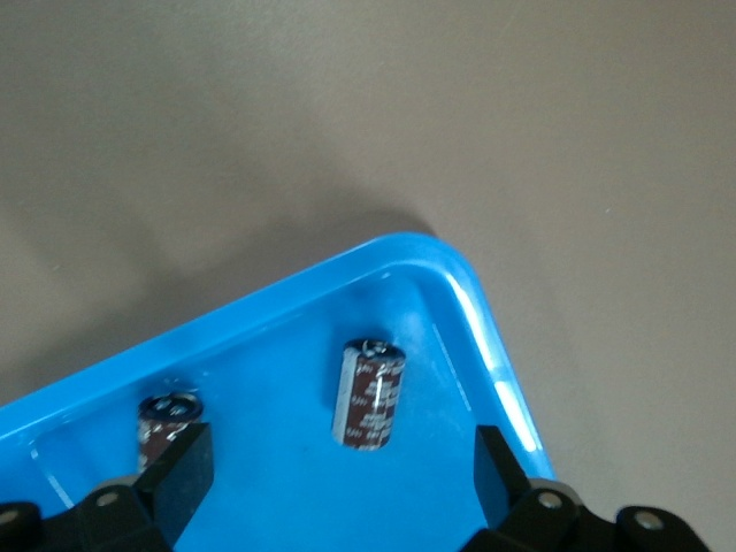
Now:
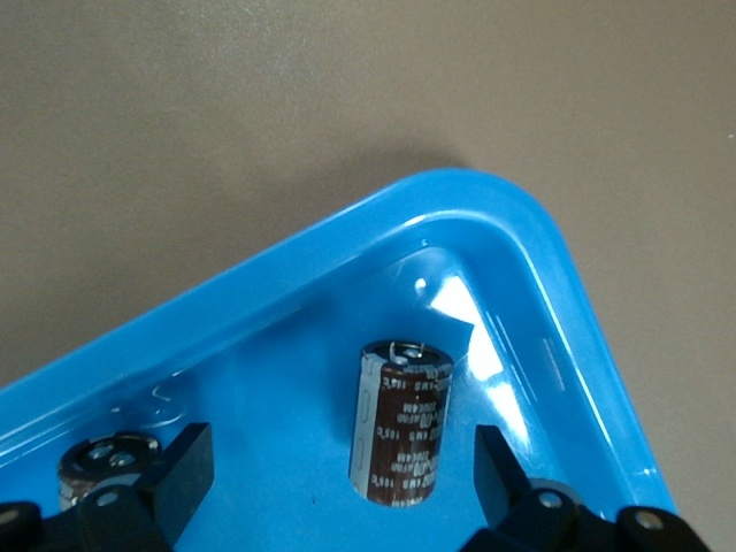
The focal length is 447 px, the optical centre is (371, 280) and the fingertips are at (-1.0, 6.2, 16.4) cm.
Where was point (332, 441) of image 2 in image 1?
[321, 403]
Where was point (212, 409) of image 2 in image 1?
[237, 380]
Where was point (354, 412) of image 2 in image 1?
[337, 385]
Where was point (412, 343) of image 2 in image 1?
[379, 341]
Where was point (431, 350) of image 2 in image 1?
[391, 347]
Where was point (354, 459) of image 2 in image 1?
[336, 417]
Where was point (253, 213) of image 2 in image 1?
[274, 247]
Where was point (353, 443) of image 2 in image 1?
[336, 406]
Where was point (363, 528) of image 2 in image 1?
[340, 465]
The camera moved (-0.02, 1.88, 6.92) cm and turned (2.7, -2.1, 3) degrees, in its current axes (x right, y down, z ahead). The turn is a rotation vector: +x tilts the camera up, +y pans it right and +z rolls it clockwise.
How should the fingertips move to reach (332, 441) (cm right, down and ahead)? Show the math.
Same point in image 1: (321, 403)
Lens distortion: small, but there's too little parallax to triangulate reliably
Depth by eye ≈ 16.6 cm
Right of the camera = (x - centre x) * depth / focal length = (332 - 371) * 16.6 / 447 = -1.4 cm
Down from the camera = (y - centre y) * depth / focal length = (441 - 280) * 16.6 / 447 = 6.0 cm
From the fingertips = (right, down, depth) - fingertips = (-1.4, 6.0, 16.6) - (-1.0, 6.2, 16.4) = (-0.4, -0.2, 0.2) cm
Is that point where the fingertips would close? yes
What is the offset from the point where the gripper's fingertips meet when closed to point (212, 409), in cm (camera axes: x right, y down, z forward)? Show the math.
Same point in image 1: (237, 380)
Lens distortion: small
Corrected for the turn = (237, 380) rotated by (-2.7, 2.1, -3) degrees = (259, 408)
Shift in x = 259 - 212 = 47 px
Pixels from centre = 259 - 371 = -112 px
Depth = (focal length * move right - pixels from centre * move ahead) / shift = (447 * (-0.02) - (-112) * 6.92) / 47 = (-8.94 - (-775.04)) / 47 = 766.1 / 47 = 16.3 cm
Right of the camera = (x - centre x) * depth / focal length = (212 - 371) * 16.3 / 447 = -5.8 cm
Down from the camera = (y - centre y) * depth / focal length = (409 - 280) * 16.3 / 447 = 4.7 cm
From the fingertips = (right, down, depth) - fingertips = (-5.8, 4.7, 16.3) - (-1.0, 6.2, 16.4) = (-4.8, -1.5, -0.1) cm
Is that point where the fingertips would close? maybe
